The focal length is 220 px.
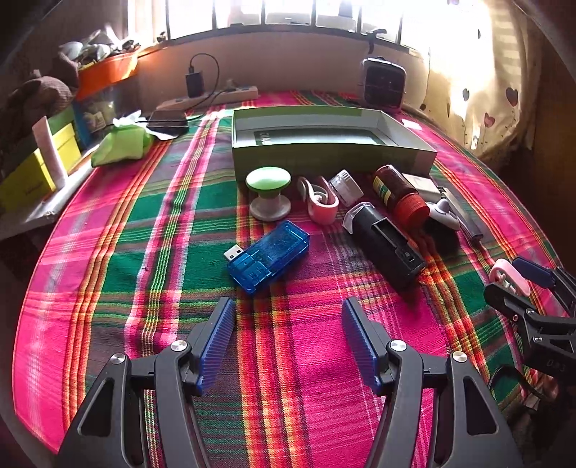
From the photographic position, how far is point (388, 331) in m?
0.116

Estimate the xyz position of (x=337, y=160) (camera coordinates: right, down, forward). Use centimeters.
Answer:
(5.0, -8.4, 20.7)

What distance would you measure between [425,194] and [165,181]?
0.897ft

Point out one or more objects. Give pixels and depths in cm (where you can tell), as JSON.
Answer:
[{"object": "red-capped bottle", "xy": [399, 196], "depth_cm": 16.2}, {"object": "open green box", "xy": [324, 158], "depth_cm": 20.3}, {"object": "small jar", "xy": [345, 187], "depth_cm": 16.9}, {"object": "green-topped knob", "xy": [268, 196], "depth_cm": 16.3}, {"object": "pink clip", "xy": [322, 200], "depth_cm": 17.6}, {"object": "pink case", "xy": [509, 275]}]

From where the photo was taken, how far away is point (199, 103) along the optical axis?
1.353 feet

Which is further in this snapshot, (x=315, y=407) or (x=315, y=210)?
(x=315, y=210)

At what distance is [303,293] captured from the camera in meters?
0.134

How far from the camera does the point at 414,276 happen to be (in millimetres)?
124

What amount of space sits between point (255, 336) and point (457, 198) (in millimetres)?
273

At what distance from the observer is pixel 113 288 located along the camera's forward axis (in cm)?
12.9

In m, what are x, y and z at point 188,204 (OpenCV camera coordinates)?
(-0.091, -0.037, 0.187)

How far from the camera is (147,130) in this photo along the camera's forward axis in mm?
236

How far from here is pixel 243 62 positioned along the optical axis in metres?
0.462

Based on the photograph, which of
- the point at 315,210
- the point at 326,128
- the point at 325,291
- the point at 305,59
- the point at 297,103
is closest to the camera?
the point at 325,291

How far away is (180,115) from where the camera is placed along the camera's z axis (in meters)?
0.353

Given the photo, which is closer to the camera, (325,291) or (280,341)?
(280,341)

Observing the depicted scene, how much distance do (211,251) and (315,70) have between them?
64.0 cm

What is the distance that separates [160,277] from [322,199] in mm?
138
